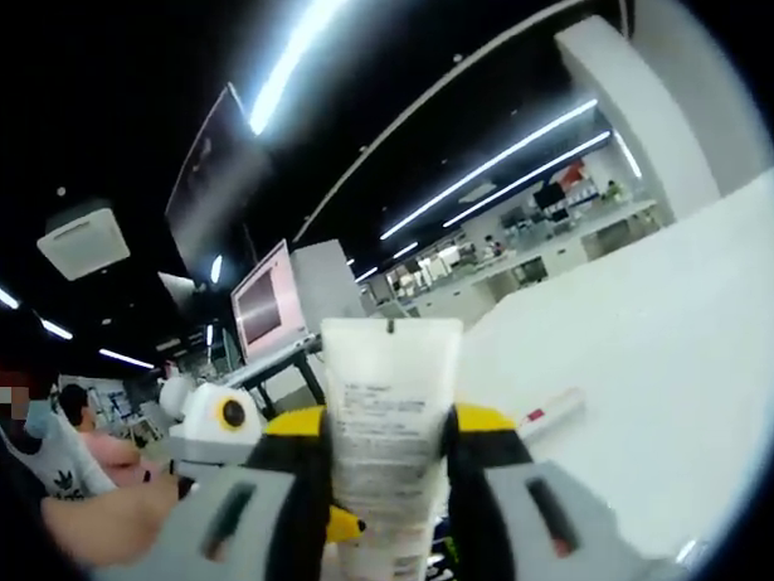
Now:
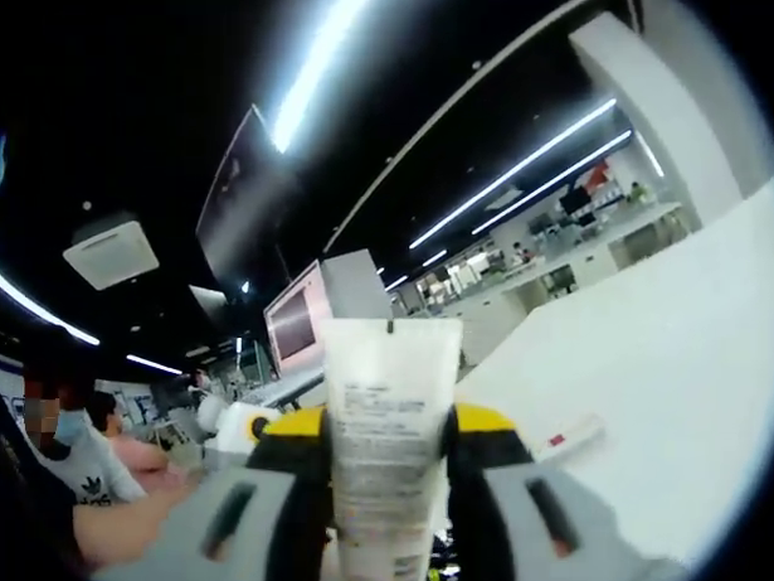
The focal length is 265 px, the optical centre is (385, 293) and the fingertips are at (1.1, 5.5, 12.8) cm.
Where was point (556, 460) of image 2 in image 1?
[538, 440]
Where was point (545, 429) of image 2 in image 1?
[521, 406]
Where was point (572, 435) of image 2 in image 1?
[551, 409]
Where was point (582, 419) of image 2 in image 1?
[561, 393]
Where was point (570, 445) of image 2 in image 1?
[550, 420]
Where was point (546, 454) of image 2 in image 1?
[527, 431]
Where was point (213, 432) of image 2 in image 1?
[179, 418]
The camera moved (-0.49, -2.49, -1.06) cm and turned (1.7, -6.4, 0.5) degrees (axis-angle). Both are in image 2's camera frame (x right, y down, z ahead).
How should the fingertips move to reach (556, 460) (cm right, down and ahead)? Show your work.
Match in image 1: (538, 440)
Lens distortion: too large to triangulate
Depth by eye ≈ 17.8 cm
Right of the camera ≈ 16.6 cm
Down from the camera ≈ 16.2 cm
Offset = (right, down, depth) - fingertips = (16.6, 16.2, 17.8) - (1.1, 5.5, 12.8) = (15.5, 10.7, 5.0) cm
Between the fingers? no
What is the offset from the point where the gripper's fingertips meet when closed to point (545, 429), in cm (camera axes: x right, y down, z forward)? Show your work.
Match in image 1: (521, 406)
Lens distortion: too large to triangulate
Depth by eye ≈ 25.7 cm
Right of the camera ≈ 20.1 cm
Down from the camera ≈ 17.0 cm
Offset = (right, down, depth) - fingertips = (20.1, 17.0, 25.7) - (1.1, 5.5, 12.8) = (19.0, 11.5, 12.9) cm
Between the fingers? no
